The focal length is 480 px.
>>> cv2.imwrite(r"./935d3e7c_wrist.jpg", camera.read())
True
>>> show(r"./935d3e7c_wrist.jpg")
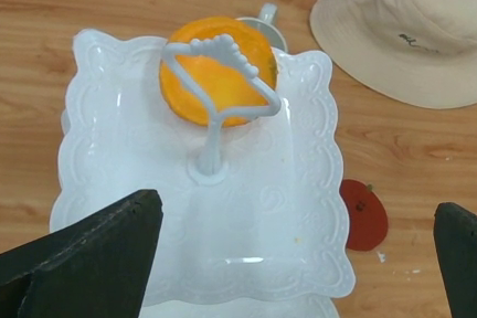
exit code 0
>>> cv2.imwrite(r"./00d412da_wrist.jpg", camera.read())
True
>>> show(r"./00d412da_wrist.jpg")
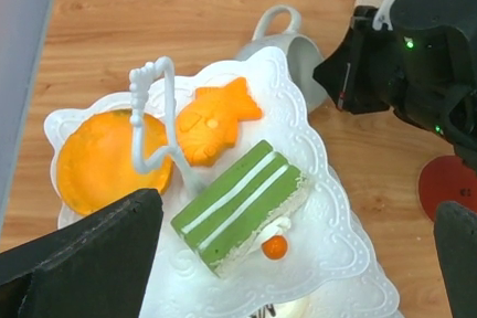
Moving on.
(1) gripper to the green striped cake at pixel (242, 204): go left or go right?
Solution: left
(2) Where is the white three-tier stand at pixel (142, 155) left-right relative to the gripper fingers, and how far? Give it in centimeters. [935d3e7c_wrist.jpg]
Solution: left 8.2 cm
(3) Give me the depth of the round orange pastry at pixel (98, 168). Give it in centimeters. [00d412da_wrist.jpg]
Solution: 25.0 cm
